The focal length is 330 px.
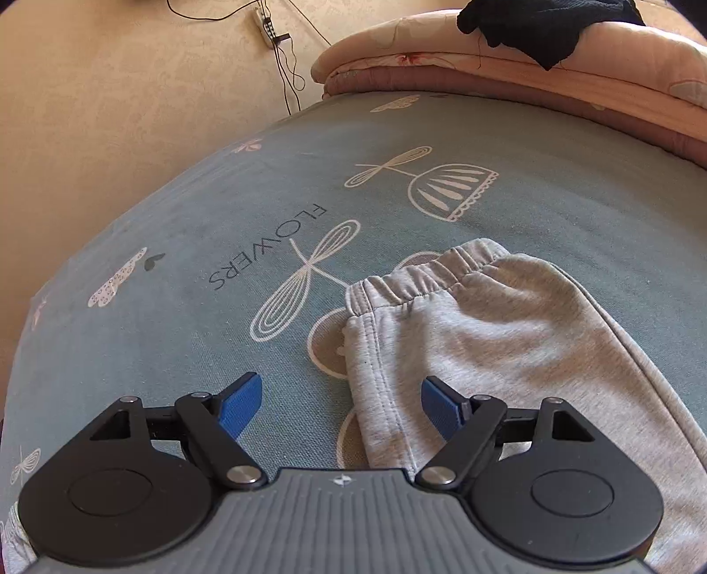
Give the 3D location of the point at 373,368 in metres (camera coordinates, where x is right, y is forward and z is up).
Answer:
(0.018, 0.184, -0.037)

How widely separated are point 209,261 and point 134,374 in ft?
0.472

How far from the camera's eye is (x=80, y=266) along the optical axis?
506 mm

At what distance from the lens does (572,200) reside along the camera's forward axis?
0.793 feet

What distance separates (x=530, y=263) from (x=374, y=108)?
1.757ft

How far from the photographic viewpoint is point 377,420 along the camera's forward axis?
6.44 inches

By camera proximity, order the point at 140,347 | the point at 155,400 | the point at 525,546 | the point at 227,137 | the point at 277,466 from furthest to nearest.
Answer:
1. the point at 227,137
2. the point at 140,347
3. the point at 155,400
4. the point at 277,466
5. the point at 525,546

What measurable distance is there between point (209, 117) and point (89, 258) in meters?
0.878

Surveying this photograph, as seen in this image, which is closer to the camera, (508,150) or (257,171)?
(508,150)

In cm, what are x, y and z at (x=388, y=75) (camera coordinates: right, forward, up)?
(10.8, 63.1, 52.8)

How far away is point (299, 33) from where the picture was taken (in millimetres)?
1081

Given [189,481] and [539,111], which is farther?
[539,111]

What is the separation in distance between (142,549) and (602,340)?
0.213m

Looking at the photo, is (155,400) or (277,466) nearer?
(277,466)

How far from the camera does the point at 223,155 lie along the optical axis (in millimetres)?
636

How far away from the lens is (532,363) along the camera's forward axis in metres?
0.159

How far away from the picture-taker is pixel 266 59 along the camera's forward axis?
1085 millimetres

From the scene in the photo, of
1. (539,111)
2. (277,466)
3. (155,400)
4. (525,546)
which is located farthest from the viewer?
(539,111)

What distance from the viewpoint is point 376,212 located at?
303mm

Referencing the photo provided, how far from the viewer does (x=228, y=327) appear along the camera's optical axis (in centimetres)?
25.2

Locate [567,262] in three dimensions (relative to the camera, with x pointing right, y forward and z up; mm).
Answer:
(164, 199, 29)

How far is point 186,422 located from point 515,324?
173 millimetres

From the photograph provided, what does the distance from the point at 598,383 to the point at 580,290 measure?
0.192 feet
